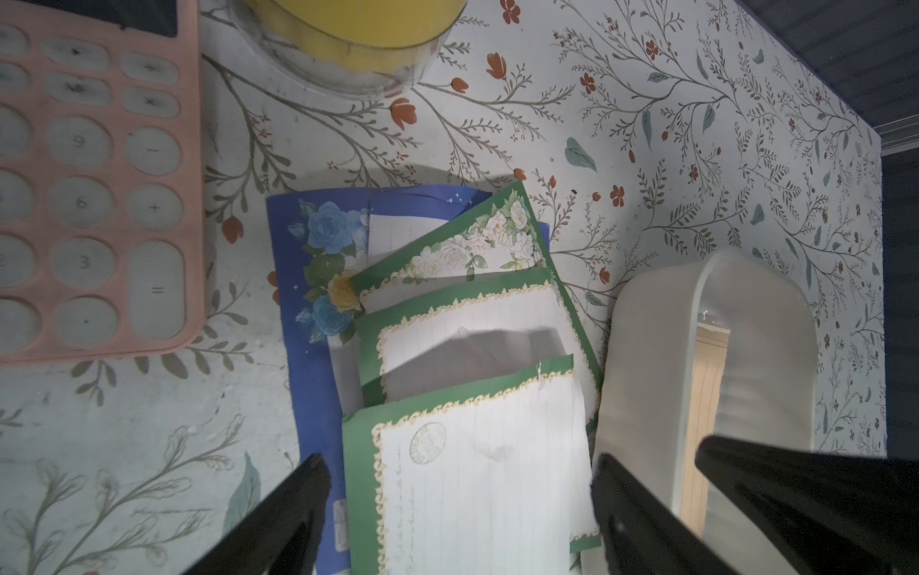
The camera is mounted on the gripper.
Prompt: Is the calculator at (100, 97) to the left or right of the gripper in the image?
Response: Left

Prompt: Approaching the calculator at (100, 97): gripper up or down in frame?
Response: Up

Prompt: Horizontal direction for moving the calculator at (100, 97) to the stationery paper at (464, 460)? (left/right)
Response: Right

Prompt: If the robot picked up the calculator at (100, 97) and carried it over to the stationery paper at (464, 460), would it move up or down in the image?
Response: Down

